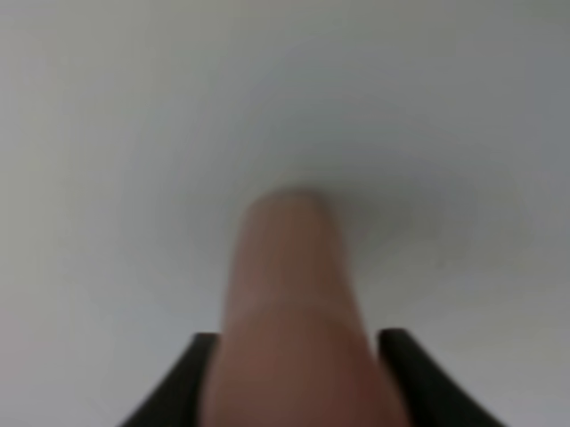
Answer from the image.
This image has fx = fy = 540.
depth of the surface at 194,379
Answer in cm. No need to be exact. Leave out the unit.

10

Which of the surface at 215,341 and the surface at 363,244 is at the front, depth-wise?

surface at 215,341

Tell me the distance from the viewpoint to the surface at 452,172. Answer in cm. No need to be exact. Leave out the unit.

15

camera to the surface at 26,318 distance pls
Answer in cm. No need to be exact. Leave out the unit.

17

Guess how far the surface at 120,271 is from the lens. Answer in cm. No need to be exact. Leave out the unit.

16

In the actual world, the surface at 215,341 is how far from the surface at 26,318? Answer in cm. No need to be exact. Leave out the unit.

8

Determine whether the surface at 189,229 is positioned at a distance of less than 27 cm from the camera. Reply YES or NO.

YES

